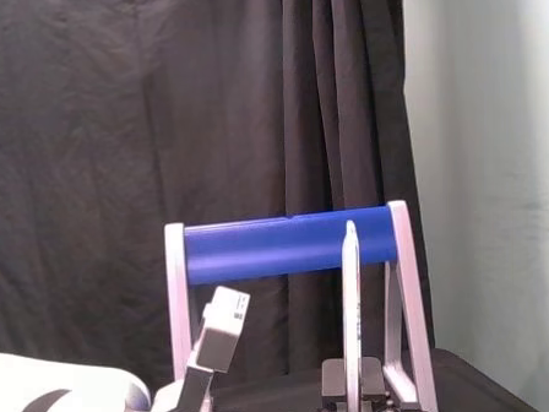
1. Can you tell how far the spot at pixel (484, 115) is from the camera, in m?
1.047
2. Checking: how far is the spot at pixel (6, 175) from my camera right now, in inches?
53.4
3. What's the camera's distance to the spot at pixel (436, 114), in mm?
1250
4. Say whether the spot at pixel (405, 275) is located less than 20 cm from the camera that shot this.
no
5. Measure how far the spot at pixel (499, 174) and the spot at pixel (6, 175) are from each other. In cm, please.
125.3
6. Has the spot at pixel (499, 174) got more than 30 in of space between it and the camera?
yes
